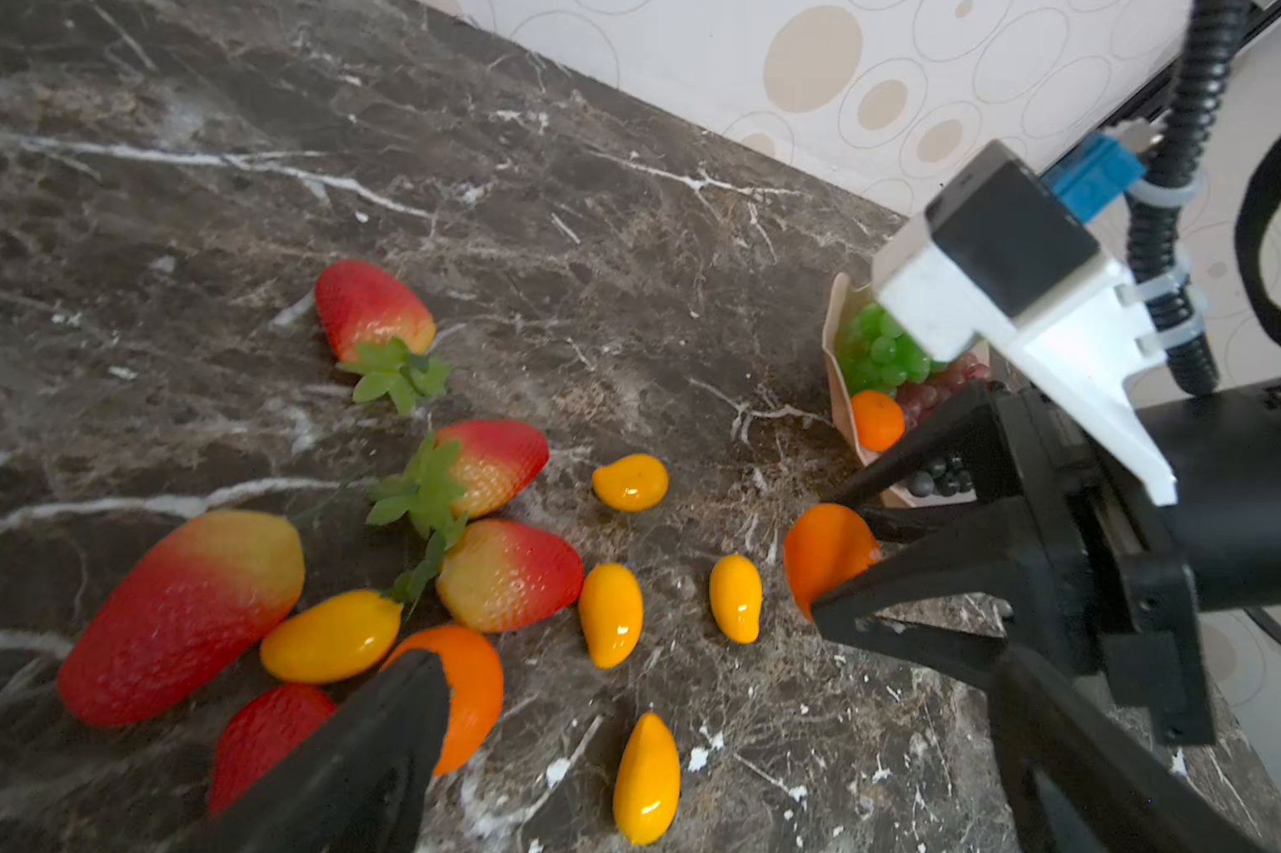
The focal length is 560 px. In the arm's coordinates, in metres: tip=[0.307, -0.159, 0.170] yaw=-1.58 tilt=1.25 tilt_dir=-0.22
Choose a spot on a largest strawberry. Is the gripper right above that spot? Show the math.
Largest strawberry: pixel (209, 591)
Where the gripper would land: (461, 797)
Gap right in the image ≈ -0.092 m
Gap up in the image ≈ 0.040 m
Image right, in the arm's axes = (cos(yaw), sin(yaw)) = (cos(-1.58), sin(-1.58)) = (-0.009, -1.000)
Image up, in the arm's axes = (-sin(yaw), cos(yaw)) = (1.000, -0.009)
Move = gap right × image right + gap up × image up = -0.092 × (-0.009, -1.000) + 0.040 × (1.000, -0.009) = (0.041, 0.092) m
Target = tip + move = (0.307, -0.159) + (0.041, 0.092) = (0.348, -0.067) m
Distance to move = √(0.041² + 0.092²) = 0.101 m
Lined up (within 0.02 m)? 0.101 ≥ 0.02, so no
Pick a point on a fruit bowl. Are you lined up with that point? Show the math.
Fruit bowl: pixel (848, 296)
Where the gripper would land: (461, 797)
Gap right in the image ≈ 0.190 m
Gap up in the image ≈ 0.299 m
Image right, in the arm's axes = (cos(yaw), sin(yaw)) = (cos(-1.58), sin(-1.58)) = (-0.009, -1.000)
Image up, in the arm's axes = (-sin(yaw), cos(yaw)) = (1.000, -0.009)
Move = gap right × image right + gap up × image up = 0.190 × (-0.009, -1.000) + 0.299 × (1.000, -0.009) = (0.297, -0.193) m
Target = tip + move = (0.307, -0.159) + (0.297, -0.193) = (0.604, -0.352) m
Distance to move = √(0.297² + (-0.193)²) = 0.354 m
Lined up (within 0.02 m)? 0.354 ≥ 0.02, so no
